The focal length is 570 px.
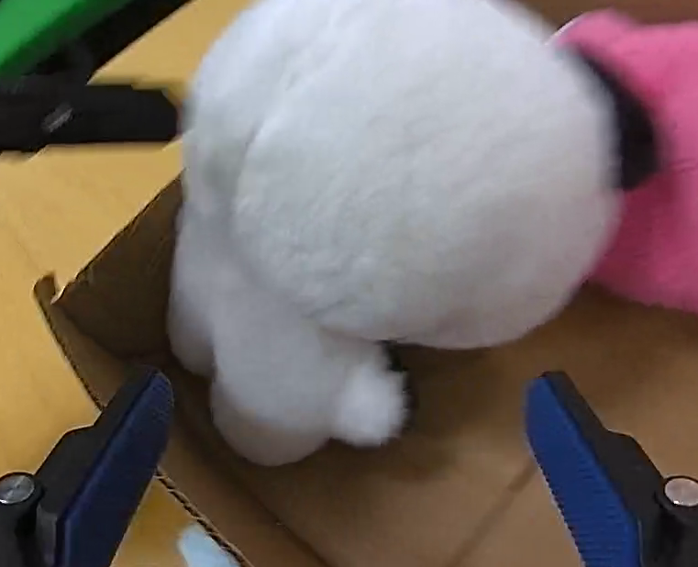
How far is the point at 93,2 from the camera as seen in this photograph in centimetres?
85.0

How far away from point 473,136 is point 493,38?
3.5 centimetres

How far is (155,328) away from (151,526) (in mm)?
95

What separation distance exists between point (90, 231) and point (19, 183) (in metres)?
0.15

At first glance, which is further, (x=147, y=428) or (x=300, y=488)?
(x=300, y=488)

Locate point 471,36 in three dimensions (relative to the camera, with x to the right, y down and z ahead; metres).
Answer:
(0.037, -0.072, 0.153)

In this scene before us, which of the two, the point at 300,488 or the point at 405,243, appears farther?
the point at 300,488

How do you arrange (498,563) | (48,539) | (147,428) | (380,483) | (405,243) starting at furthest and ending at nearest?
(380,483), (498,563), (405,243), (147,428), (48,539)

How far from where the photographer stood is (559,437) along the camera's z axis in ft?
0.33

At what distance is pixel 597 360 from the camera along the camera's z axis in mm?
218

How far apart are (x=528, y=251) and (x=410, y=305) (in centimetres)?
3.8

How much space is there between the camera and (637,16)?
27.8 cm

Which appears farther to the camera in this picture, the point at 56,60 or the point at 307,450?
the point at 56,60

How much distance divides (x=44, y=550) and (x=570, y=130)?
161 millimetres

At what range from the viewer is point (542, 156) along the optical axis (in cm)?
15.0

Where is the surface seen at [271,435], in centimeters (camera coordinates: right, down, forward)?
(-2.8, 5.6, 20.1)

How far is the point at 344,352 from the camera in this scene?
0.19 meters

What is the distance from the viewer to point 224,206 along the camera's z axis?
6.92 inches

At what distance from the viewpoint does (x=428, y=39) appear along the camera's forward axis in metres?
0.15

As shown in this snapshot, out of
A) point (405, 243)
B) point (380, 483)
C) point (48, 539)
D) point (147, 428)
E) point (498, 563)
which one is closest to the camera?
point (48, 539)

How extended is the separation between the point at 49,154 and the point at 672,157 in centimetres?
50.6

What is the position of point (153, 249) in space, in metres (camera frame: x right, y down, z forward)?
(-0.089, -0.014, 0.246)

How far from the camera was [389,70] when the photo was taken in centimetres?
14.8
